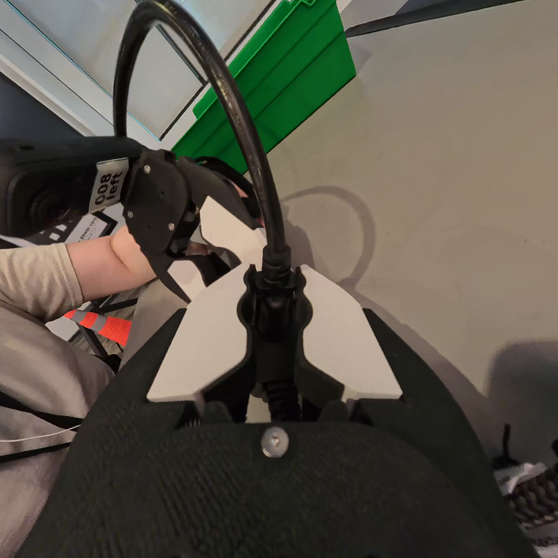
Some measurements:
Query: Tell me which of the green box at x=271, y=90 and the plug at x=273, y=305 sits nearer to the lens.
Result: the plug
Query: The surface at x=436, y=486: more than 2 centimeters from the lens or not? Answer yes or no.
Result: yes
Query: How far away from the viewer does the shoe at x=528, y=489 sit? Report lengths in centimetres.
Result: 8.0 centimeters
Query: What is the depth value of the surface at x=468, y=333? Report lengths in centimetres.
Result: 11.0 centimeters
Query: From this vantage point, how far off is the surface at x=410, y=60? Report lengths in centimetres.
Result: 25.5 centimeters
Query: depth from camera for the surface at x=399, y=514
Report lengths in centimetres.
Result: 4.1 centimeters
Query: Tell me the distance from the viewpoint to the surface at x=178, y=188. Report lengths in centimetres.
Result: 16.1 centimeters
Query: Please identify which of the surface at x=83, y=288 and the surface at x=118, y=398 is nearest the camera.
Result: the surface at x=118, y=398
